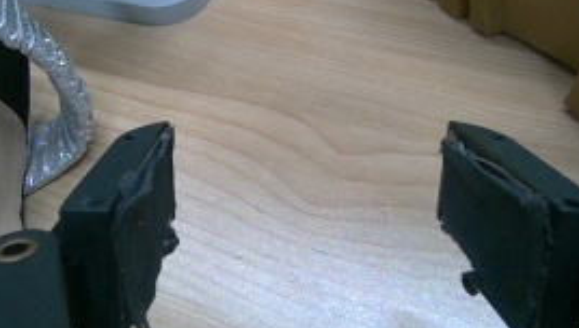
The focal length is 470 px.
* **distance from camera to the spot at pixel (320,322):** 153 millimeters.
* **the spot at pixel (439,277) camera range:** 156 millimeters.
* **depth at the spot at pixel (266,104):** 205 millimeters.
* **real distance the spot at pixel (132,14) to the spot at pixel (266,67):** 86 millimeters.
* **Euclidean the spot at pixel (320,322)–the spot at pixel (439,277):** 41 millimeters.
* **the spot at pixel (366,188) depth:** 177 millimeters.
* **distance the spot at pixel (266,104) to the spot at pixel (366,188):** 59 millimeters.
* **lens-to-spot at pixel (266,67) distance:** 217 millimeters.
